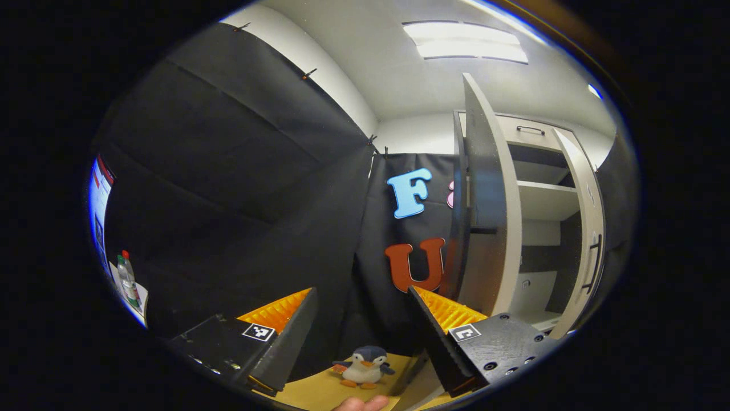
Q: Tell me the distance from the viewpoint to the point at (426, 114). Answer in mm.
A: 1843 mm
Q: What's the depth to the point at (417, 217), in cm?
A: 105.8 cm
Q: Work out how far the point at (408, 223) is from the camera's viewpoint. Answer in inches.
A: 41.7 in
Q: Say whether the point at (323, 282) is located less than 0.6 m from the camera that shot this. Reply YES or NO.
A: NO
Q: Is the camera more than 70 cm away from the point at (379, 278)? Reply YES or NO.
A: YES
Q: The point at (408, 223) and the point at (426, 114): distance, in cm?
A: 163.9 cm
